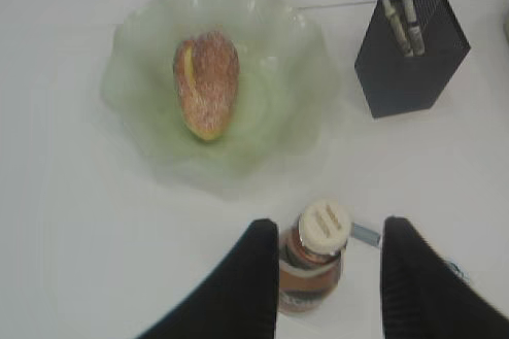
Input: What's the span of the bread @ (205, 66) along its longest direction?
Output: Maybe 10.0 centimetres.
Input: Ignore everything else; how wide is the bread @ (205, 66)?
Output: Roughly 5.6 centimetres.
